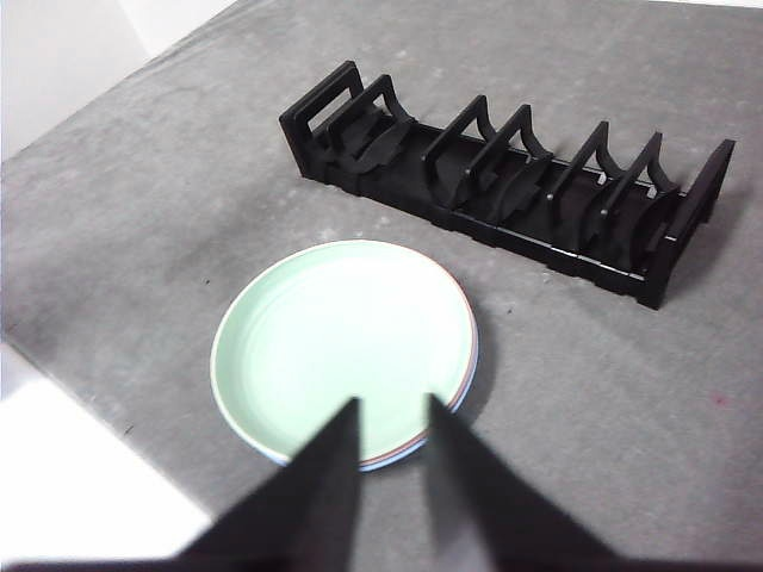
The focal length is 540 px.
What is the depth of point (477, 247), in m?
0.50
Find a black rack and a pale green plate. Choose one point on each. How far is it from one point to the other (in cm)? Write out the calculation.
Black rack: pixel (602, 225), depth: about 40.2 cm
Pale green plate: pixel (364, 318), depth: about 46.1 cm
Difference across the image: about 19.5 cm
Depth difference = 46.1 - 40.2 = 5.9 cm
Distance = sqrt(difference across the image^2 + depth difference^2) = sqrt(19.5^2 + 5.9^2) = 20.4 cm
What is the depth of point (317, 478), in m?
0.09
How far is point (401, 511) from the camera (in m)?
0.36
